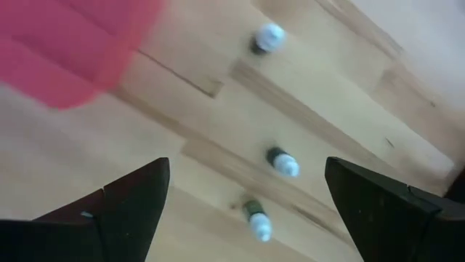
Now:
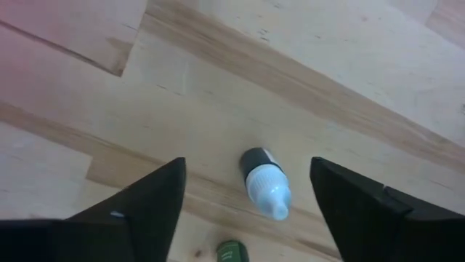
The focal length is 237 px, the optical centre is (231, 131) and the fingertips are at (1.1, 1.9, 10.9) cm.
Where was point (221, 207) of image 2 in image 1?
[251, 178]
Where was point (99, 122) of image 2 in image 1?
[195, 121]
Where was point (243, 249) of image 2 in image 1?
[260, 207]
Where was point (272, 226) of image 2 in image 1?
[278, 194]
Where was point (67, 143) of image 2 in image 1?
[175, 130]
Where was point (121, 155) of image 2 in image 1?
[203, 141]
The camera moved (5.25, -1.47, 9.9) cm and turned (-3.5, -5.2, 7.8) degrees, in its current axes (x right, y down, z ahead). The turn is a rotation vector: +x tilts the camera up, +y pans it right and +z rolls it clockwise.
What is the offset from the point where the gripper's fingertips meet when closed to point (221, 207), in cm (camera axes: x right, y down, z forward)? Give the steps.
Match in image 1: (251, 178)
Lens distortion: small
Without the rotation = (251, 178) rotated by (3.5, 5.2, -7.8) degrees = (278, 159)
Parallax in x = 278 - 221 = 57 px
Pixels from centre = 278 - 231 = 47 px
Depth = (focal length * move right - pixels from centre * move ahead) / parallax = (237 * 5.25 - 47 * 9.9) / 57 = (1244.25 - 465.3) / 57 = 778.95 / 57 = 13.7 cm
Right of the camera = (x - centre x) * depth / focal length = (221 - 231) * 13.7 / 237 = -0.6 cm
Down from the camera = (y - centre y) * depth / focal length = (207 - 131) * 13.7 / 237 = 4.4 cm
From the fingertips = (right, down, depth) - fingertips = (-0.6, 4.4, 13.7) - (1.1, 1.9, 10.9) = (-1.7, 2.5, 2.8) cm
If I closed now, would that point be between the fingertips? no
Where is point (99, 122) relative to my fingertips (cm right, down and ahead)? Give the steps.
Match in image 1: (195, 121)
Lens distortion: small
Without the rotation = (195, 121) rotated by (3.5, 5.2, -7.8) degrees = (215, 110)
Parallax in x = 215 - 99 = 116 px
Pixels from centre = 215 - 231 = -16 px
Depth = (focal length * move right - pixels from centre * move ahead) / parallax = (237 * 5.25 - (-16) * 9.9) / 116 = (1244.25 - (-158.4)) / 116 = 1402.65 / 116 = 12.1 cm
Right of the camera = (x - centre x) * depth / focal length = (99 - 231) * 12.1 / 237 = -6.7 cm
Down from the camera = (y - centre y) * depth / focal length = (122 - 131) * 12.1 / 237 = -0.5 cm
From the fingertips = (right, down, depth) - fingertips = (-6.7, -0.5, 12.1) - (1.1, 1.9, 10.9) = (-7.8, -2.4, 1.2) cm
If I closed now, would that point be between the fingertips? no
